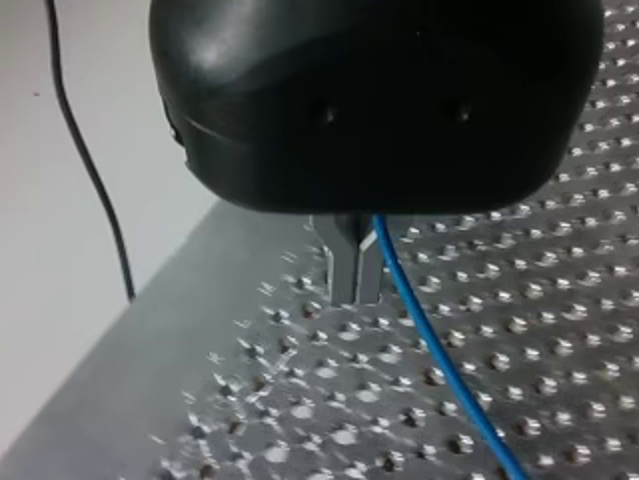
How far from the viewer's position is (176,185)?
117.9 cm

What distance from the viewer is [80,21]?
1.458 metres

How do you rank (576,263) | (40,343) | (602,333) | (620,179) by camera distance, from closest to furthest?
(602,333)
(576,263)
(620,179)
(40,343)

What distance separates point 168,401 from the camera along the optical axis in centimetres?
25.0

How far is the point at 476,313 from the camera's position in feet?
0.887

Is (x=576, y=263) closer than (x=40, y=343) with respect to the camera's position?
Yes

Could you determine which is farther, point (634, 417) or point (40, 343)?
point (40, 343)

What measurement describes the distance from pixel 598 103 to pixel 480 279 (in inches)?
5.46

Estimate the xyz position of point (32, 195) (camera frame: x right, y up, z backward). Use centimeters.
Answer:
(-55.3, 8.7, -117.1)

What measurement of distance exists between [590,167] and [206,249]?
0.199 meters

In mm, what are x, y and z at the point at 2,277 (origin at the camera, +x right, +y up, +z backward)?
(-562, -66, -1072)

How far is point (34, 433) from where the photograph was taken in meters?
0.243

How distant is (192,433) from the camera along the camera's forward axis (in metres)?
0.243

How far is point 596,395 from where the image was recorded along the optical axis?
0.818ft

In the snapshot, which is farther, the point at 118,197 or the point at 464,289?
the point at 118,197

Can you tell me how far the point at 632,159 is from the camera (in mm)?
319

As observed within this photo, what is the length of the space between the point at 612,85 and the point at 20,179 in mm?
1129

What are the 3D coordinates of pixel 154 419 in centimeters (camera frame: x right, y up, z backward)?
(-6.8, -7.3, -24.6)

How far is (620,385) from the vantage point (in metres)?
0.252

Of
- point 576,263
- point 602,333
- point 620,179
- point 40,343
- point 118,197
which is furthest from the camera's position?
point 118,197

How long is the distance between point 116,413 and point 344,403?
94mm

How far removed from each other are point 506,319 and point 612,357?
45 mm

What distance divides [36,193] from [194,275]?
1.019m
